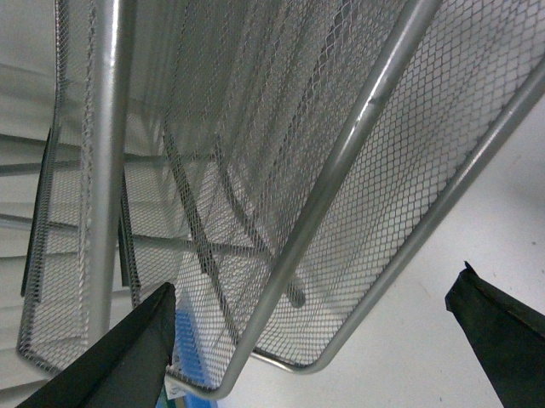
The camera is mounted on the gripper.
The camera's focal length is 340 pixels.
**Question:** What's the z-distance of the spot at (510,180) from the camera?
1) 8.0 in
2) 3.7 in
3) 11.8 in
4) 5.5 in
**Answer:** 4)

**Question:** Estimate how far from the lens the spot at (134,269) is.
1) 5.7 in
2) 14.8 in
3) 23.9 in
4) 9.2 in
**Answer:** 4)

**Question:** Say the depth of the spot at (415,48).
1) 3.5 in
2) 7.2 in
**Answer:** 1)

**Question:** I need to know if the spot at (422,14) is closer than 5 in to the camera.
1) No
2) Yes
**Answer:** 2)

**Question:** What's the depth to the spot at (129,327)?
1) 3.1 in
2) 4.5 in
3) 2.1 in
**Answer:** 1)

